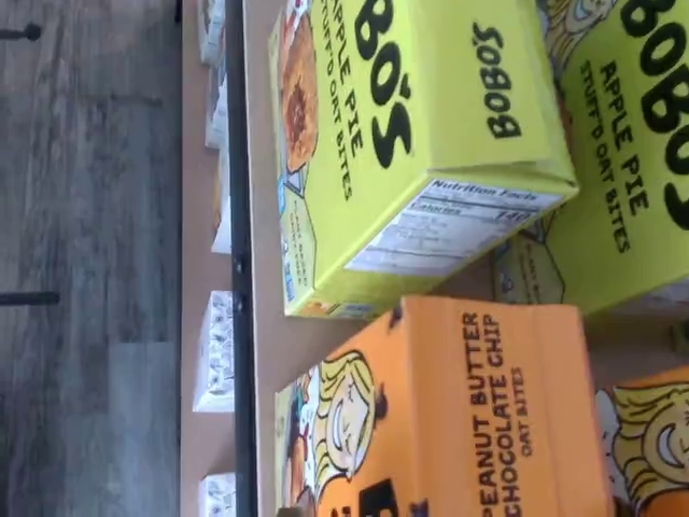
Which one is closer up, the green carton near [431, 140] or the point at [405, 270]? green carton near [431, 140]
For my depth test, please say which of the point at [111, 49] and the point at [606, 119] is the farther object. point at [111, 49]
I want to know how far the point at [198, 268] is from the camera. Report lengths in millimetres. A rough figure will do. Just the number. 971
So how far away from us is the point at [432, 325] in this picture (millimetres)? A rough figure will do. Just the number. 151
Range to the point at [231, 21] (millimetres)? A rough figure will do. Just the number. 393
